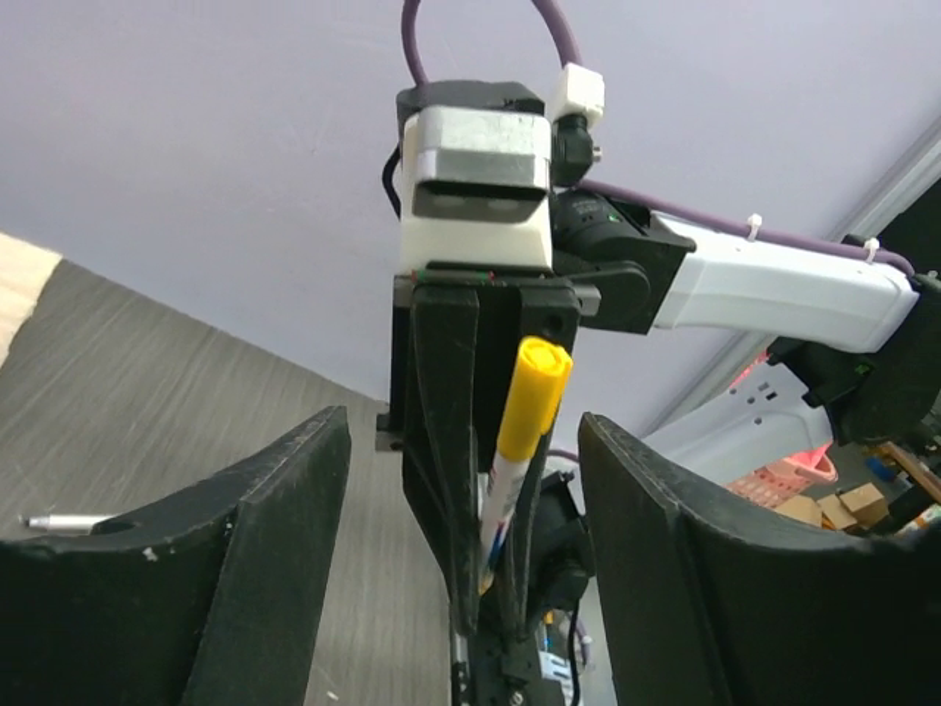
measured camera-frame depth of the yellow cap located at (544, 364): 13.8 centimeters.
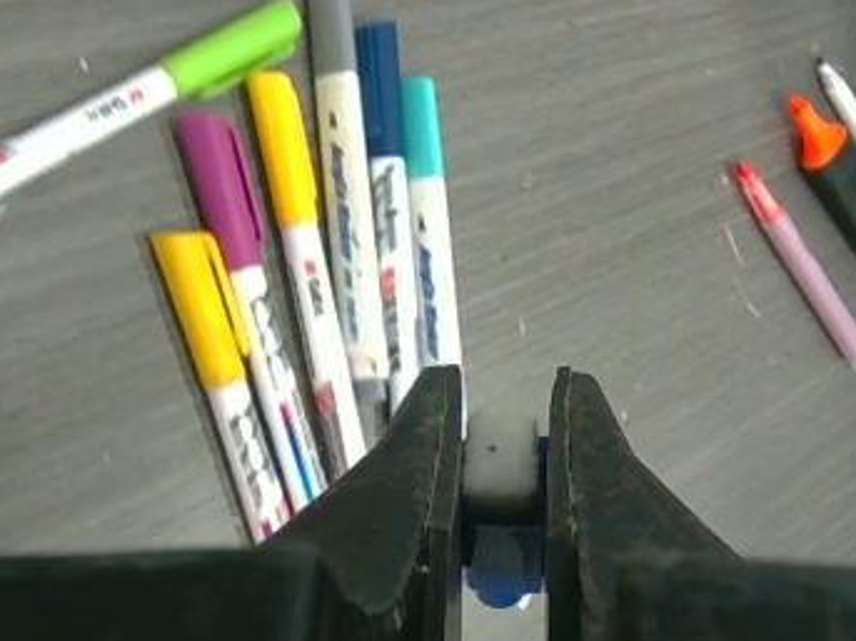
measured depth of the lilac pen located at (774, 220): 37.8 centimeters.
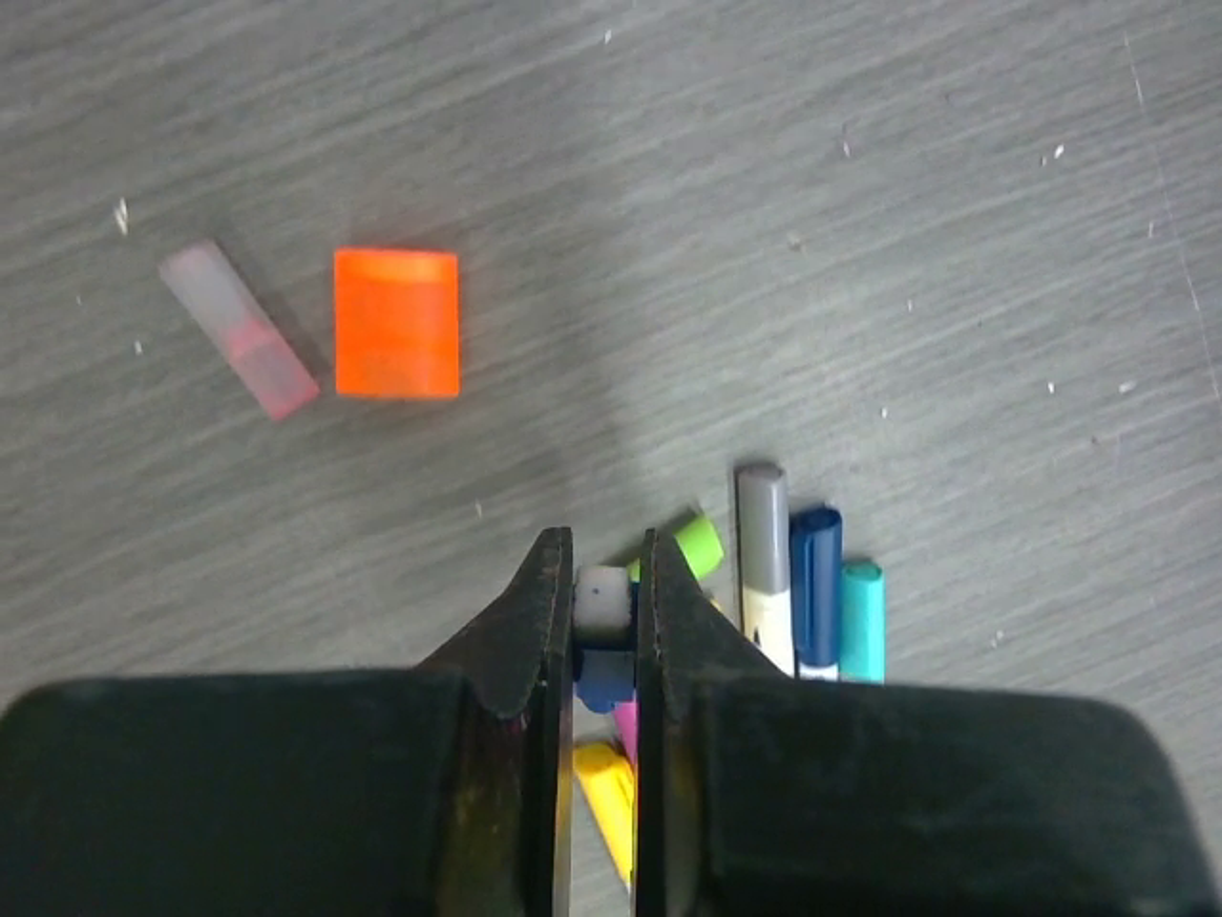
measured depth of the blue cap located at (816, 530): 18.6 centimeters.
